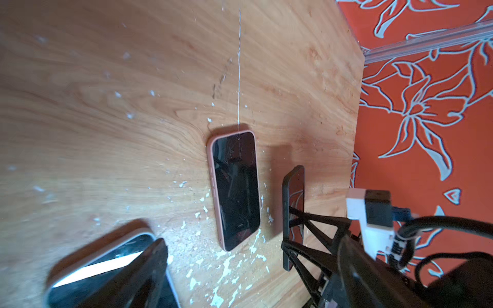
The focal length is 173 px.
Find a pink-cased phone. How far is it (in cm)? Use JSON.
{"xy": [234, 186], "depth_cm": 23.1}
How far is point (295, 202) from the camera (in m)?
0.281
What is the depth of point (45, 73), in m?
0.118
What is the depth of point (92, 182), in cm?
13.9
